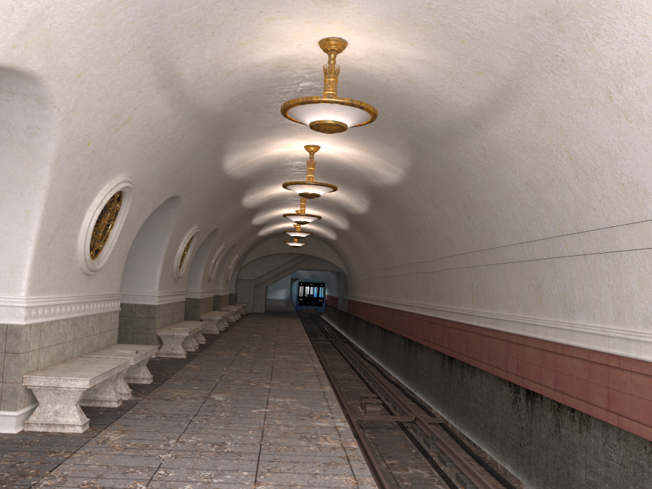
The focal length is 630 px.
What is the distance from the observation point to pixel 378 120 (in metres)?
9.02

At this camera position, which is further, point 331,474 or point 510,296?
point 510,296

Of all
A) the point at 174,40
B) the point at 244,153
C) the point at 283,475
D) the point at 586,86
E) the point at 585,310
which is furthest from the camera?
the point at 244,153

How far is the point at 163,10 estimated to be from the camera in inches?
194

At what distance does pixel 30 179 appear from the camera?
5.51 metres

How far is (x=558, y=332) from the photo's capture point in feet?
24.0

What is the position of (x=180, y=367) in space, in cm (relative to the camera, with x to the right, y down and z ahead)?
(-243, 206, 1043)

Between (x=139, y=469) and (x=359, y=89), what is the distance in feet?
17.1

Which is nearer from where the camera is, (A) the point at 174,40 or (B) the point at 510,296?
(A) the point at 174,40

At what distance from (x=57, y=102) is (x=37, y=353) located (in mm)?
2536

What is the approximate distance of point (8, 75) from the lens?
4.47m

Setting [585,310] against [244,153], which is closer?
[585,310]

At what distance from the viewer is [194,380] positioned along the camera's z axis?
9.11m

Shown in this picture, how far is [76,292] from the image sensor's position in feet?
23.2

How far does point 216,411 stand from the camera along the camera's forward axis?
23.0 feet

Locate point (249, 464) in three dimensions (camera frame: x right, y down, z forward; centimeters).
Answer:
(-62, 178, 503)

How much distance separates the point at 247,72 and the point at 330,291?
36379 mm

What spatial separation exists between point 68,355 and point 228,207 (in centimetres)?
846

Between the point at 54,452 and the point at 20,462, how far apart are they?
1.17 ft

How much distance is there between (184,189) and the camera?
10.3 metres

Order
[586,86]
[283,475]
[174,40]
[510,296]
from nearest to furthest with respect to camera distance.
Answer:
1. [283,475]
2. [586,86]
3. [174,40]
4. [510,296]

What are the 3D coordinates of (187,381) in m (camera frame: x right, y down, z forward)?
(-2.01, 1.98, 9.01)

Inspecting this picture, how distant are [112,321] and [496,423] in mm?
5859
